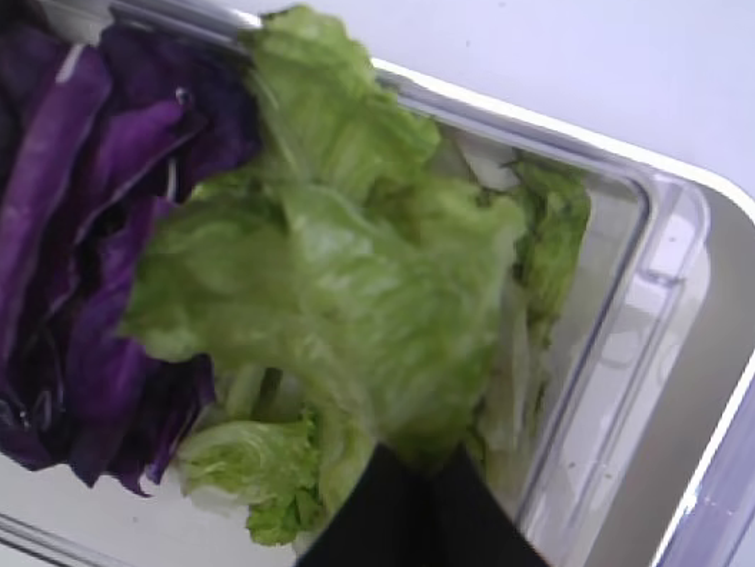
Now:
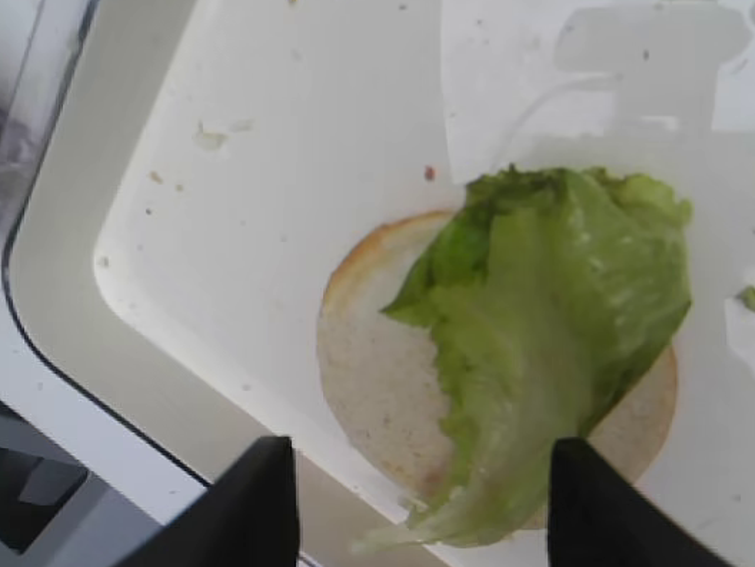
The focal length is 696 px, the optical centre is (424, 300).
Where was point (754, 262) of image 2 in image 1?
out of view
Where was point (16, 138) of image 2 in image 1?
out of view
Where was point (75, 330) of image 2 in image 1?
out of view
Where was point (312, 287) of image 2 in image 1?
out of view
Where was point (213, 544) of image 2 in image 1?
on the gripper
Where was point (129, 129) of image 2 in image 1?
out of view
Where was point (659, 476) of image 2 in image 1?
out of view
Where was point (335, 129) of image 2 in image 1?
out of view
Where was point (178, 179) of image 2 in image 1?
out of view
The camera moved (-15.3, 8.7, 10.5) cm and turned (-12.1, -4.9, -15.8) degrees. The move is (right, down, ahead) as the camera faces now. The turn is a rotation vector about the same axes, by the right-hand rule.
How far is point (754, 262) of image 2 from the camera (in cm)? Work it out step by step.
In image 1: out of view, so can't triangulate
Depth by eye ~ 16.5 cm
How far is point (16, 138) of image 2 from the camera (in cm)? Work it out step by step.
In image 1: out of view, so can't triangulate
Depth by eye ~ 19.7 cm
